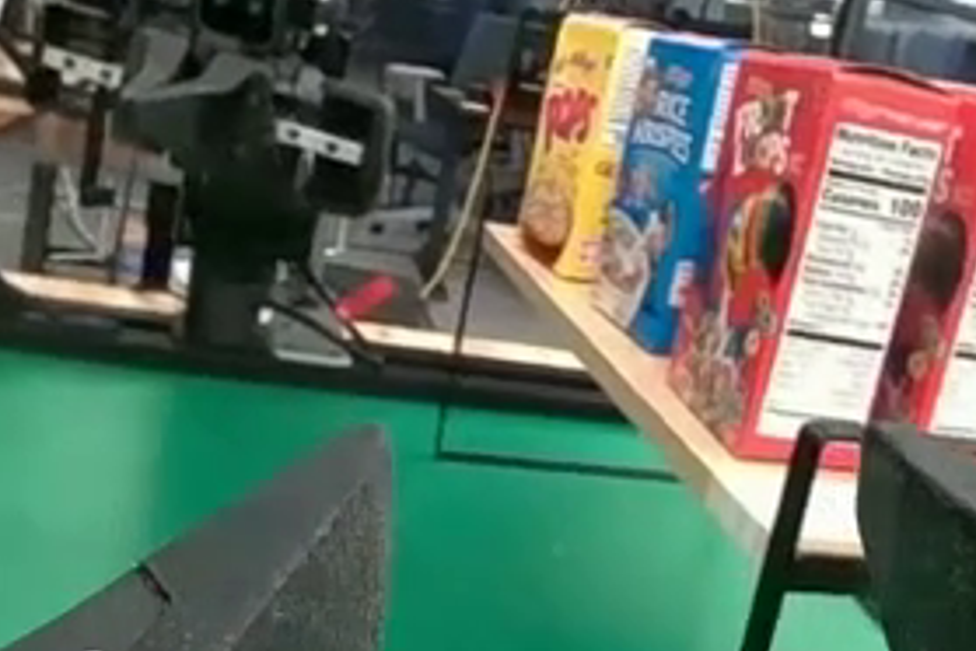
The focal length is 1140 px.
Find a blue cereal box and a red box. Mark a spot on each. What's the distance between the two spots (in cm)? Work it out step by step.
Blue cereal box: pixel (659, 246), depth ≈ 46.9 cm
Red box: pixel (844, 134), depth ≈ 32.9 cm
Gap in the image plane ≈ 4.8 cm
Depth gap = 46.9 - 32.9 = 14.0 cm
Straight-line distance = sqrt(gap in the image plane^2 + depth gap^2) = sqrt(4.8^2 + 14.0^2) = 14.8 cm
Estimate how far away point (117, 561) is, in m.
0.471
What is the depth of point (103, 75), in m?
0.565
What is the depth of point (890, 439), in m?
0.103
